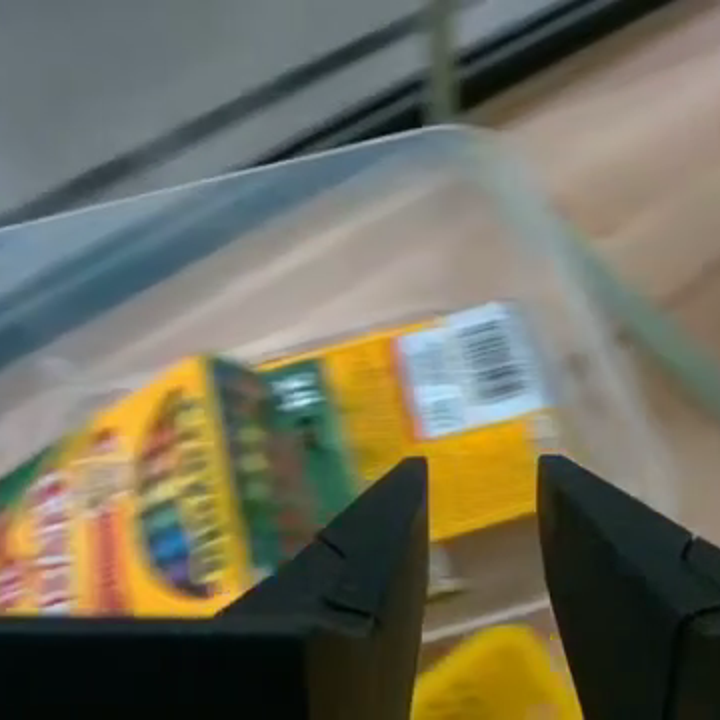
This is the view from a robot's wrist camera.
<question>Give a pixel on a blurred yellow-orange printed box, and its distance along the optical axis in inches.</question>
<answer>x=263, y=461, 7.0 in</answer>
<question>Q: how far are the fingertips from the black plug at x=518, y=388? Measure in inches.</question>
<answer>There isn't a black plug in this view.</answer>
